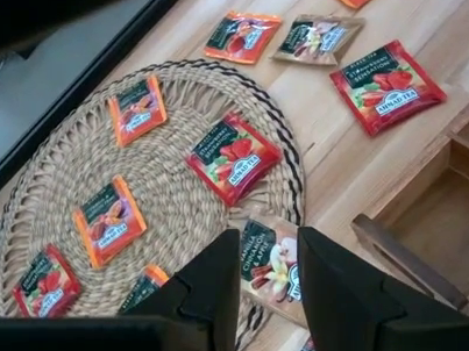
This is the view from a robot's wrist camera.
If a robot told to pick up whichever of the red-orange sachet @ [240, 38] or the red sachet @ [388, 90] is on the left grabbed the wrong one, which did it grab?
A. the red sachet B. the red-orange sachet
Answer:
A. the red sachet
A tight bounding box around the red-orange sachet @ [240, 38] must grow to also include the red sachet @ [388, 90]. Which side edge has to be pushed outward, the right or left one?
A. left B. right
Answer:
B. right
